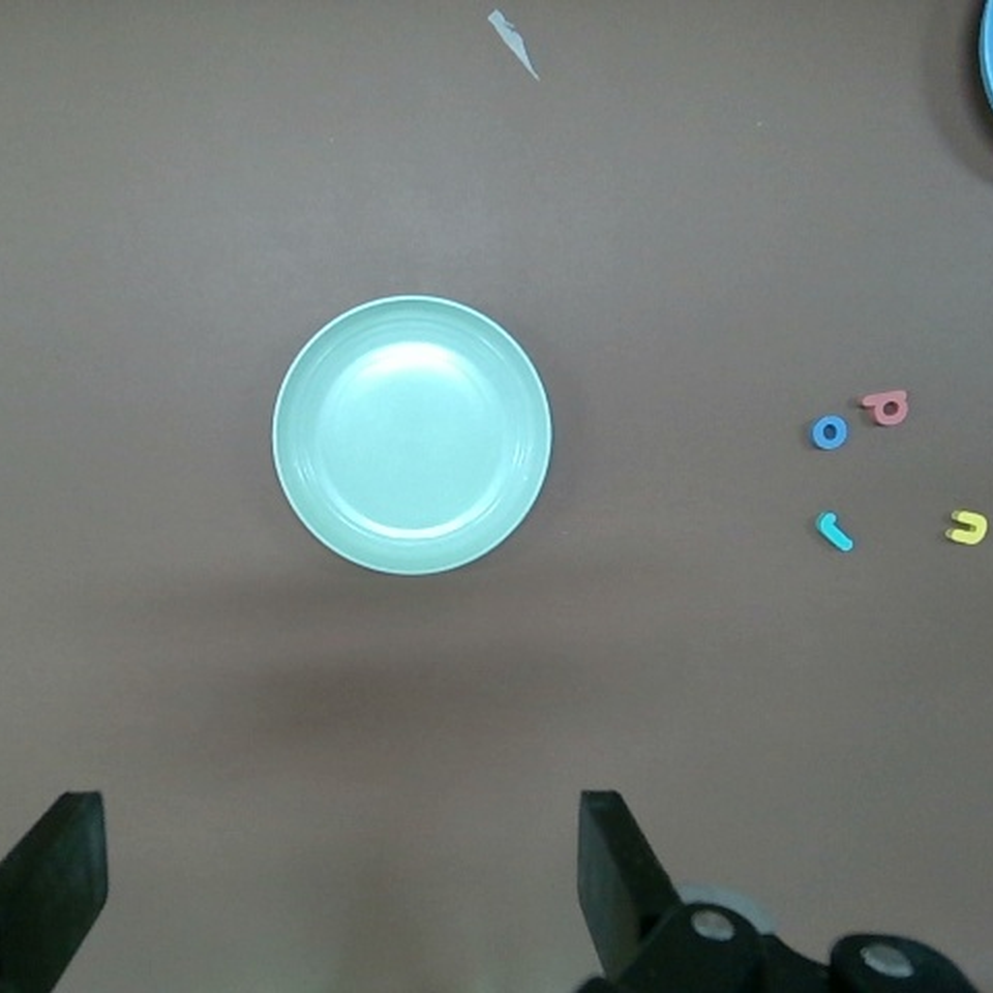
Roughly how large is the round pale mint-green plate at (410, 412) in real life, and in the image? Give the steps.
Real size ≈ 19.5 cm
Opposite edges: (313, 533), (508, 338)
Apparent size = √((508 − 313)² + (533 − 338)²) = 276 px
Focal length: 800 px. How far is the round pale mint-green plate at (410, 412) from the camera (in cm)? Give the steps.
Distance = focal length × real size / apparent size = 800 × 19.5 / 276 = 56.5 cm
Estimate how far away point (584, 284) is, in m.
0.577
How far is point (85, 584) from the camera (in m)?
0.610
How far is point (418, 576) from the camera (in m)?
0.609
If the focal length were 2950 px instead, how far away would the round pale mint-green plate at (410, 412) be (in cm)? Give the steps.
Distance = focal length × real size / apparent size = 2950 × 19.5 / 276 = 208.4 cm
